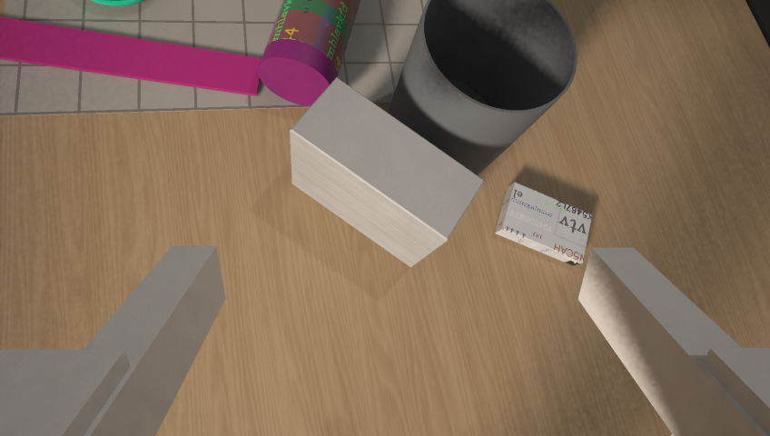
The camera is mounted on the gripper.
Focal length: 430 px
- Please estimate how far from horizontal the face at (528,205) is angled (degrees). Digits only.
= 0
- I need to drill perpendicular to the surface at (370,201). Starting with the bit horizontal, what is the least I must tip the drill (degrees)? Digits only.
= 0
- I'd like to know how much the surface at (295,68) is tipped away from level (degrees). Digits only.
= 90
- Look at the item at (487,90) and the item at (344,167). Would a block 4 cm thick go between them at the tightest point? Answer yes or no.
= no
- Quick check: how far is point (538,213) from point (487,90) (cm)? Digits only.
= 11
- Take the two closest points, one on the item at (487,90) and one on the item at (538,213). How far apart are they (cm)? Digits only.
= 2
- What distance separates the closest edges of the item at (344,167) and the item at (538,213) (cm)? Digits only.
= 4
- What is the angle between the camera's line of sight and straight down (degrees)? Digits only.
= 20
